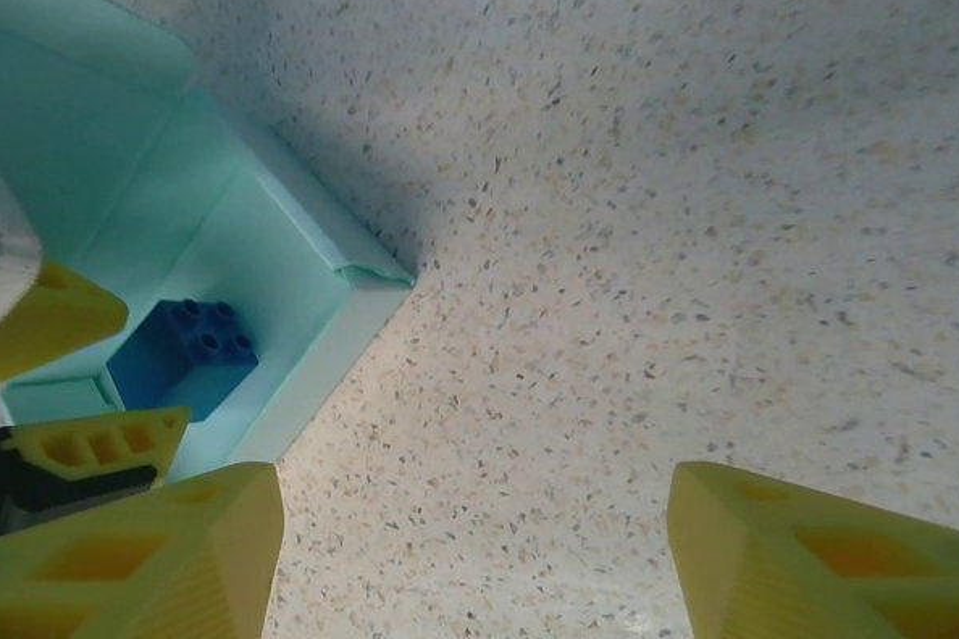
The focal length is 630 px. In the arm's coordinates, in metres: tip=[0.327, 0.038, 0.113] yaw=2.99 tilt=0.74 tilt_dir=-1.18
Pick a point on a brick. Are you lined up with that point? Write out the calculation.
Brick: at (189, 350)
Where the gripper would land if it went straight down: (625, 425)
Offset right in the image ~ -0.146 m
Offset up in the image ~ 0.024 m
Image right, in the arm's axes = (cos(yaw), sin(yaw)) = (cos(2.99), sin(2.99)) = (-0.989, 0.151)
Image up, in the arm's axes = (-sin(yaw), cos(yaw)) = (-0.151, -0.989)
Move = offset right * image right + offset up * image up = -0.146 * (-0.989, 0.151) + 0.024 * (-0.151, -0.989) = (0.141, -0.046) m
Goal = tip + move = (0.327, 0.038) + (0.141, -0.046) = (0.468, -0.008) m
Distance to move = sqrt(0.141**2 + (-0.046)**2) = 0.148 m
Lined up (within 0.02 m)? 0.148 >= 0.02, so no
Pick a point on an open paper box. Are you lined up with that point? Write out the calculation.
Open paper box: at (254, 236)
Where the gripper would land if it went straight down: (625, 425)
Offset right in the image ~ -0.147 m
Offset up in the image ~ 0.072 m
Image right, in the arm's axes = (cos(yaw), sin(yaw)) = (cos(2.99), sin(2.99)) = (-0.989, 0.151)
Image up, in the arm's axes = (-sin(yaw), cos(yaw)) = (-0.151, -0.989)
Move = offset right * image right + offset up * image up = -0.147 * (-0.989, 0.151) + 0.072 * (-0.151, -0.989) = (0.135, -0.093) m
Goal = tip + move = (0.327, 0.038) + (0.135, -0.093) = (0.462, -0.055) m
Distance to move = sqrt(0.135**2 + (-0.093)**2) = 0.164 m
Lined up (within 0.02 m)? 0.164 >= 0.02, so no
